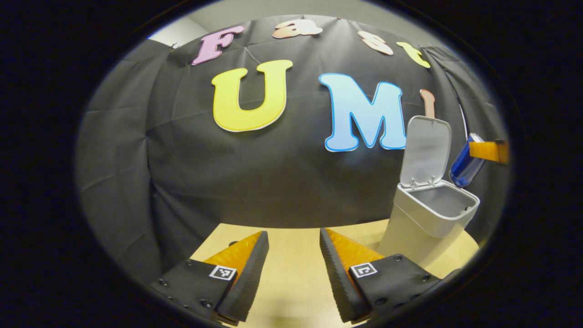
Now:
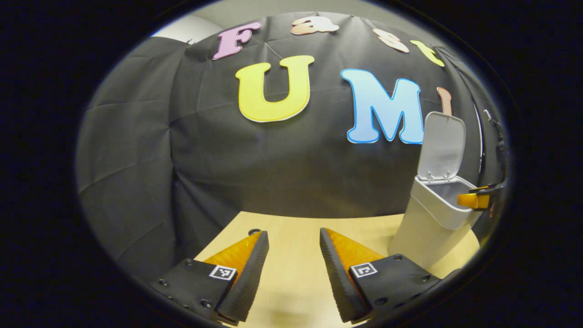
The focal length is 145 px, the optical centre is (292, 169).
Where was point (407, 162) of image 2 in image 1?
[389, 169]
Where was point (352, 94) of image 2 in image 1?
[330, 100]
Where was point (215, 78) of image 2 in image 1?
[191, 84]
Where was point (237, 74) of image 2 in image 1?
[213, 81]
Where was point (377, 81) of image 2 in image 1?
[357, 86]
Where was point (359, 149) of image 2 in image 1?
[338, 157]
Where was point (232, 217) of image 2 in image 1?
[212, 228]
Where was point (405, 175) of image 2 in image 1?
[386, 183]
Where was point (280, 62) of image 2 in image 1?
[258, 67]
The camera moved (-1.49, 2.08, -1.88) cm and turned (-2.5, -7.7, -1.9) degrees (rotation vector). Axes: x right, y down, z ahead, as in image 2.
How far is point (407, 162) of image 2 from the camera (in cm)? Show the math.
Match in image 1: (389, 169)
Lens distortion: too large to triangulate
Depth by eye ≈ 47.6 cm
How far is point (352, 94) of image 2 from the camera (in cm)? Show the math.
Match in image 1: (330, 100)
Lens distortion: too large to triangulate
Depth by eye ≈ 44.6 cm
